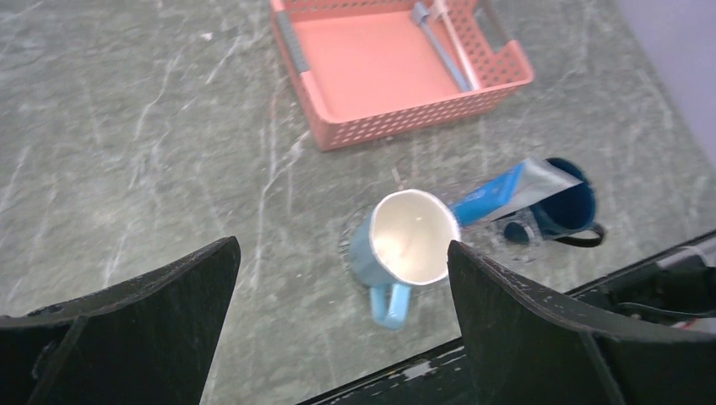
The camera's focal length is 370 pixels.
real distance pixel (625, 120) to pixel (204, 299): 0.73 m
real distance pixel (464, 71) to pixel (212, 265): 0.50 m
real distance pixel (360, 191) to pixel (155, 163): 0.23 m
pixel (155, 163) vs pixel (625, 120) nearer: Pixel (155, 163)
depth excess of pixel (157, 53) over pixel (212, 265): 0.30 m
